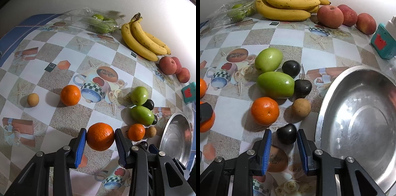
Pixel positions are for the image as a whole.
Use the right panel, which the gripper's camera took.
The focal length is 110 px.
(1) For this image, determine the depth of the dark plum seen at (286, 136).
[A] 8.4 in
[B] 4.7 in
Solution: [B] 4.7 in
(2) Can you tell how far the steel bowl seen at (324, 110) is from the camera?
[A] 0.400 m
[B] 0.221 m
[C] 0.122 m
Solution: [C] 0.122 m
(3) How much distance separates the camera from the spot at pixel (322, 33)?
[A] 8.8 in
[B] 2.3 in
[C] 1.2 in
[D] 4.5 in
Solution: [A] 8.8 in
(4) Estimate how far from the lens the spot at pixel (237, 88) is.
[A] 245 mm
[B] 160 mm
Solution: [B] 160 mm
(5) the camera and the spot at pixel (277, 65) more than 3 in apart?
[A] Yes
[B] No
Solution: [A] Yes
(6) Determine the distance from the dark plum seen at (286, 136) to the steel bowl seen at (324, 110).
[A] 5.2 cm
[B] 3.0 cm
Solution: [A] 5.2 cm
